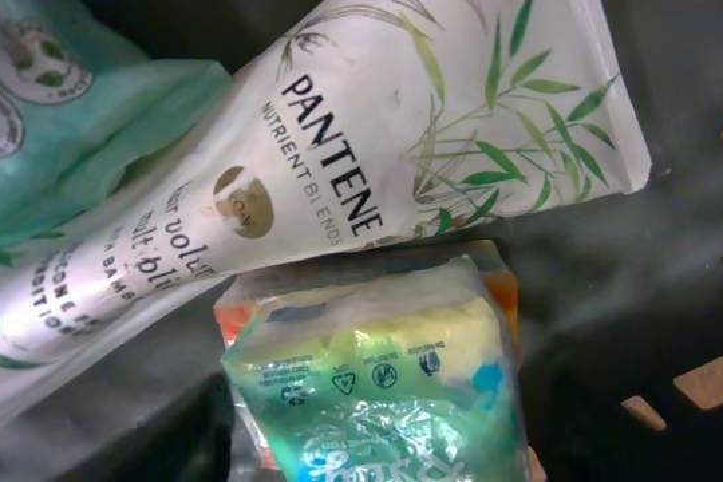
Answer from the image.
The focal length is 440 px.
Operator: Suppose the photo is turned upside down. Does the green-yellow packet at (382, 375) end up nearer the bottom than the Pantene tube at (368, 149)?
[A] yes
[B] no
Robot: [B]
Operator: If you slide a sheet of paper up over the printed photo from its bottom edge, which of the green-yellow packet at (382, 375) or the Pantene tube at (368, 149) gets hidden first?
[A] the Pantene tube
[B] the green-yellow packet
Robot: [B]
